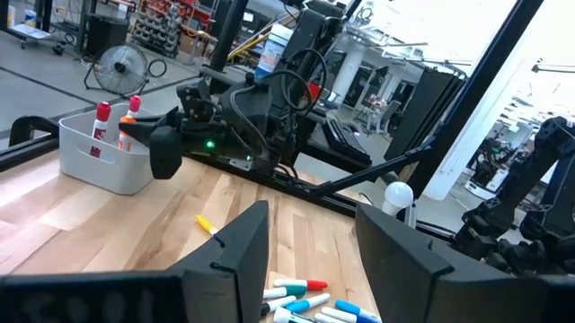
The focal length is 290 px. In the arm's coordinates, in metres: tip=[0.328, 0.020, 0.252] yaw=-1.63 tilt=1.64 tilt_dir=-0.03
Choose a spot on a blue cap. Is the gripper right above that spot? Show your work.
Blue cap: pixel (344, 305)
Going straight down, the gripper lands: below the image
Gap right in the image ≈ 0.163 m
Gap up in the image ≈ 0.255 m
Image right, in the arm's axes = (cos(yaw), sin(yaw)) = (cos(-1.63), sin(-1.63)) = (-0.059, -0.998)
Image up, in the arm's axes = (-sin(yaw), cos(yaw)) = (0.998, -0.059)
Move = gap right × image right + gap up × image up = 0.163 × (-0.059, -0.998) + 0.255 × (0.998, -0.059) = (0.245, -0.178) m
Goal = tip + move = (0.328, 0.020) + (0.245, -0.178) = (0.573, -0.158) m
Distance to move = √(0.245² + (-0.178)²) = 0.303 m
Lined up (within 0.02 m)? 0.303 ≥ 0.02, so no
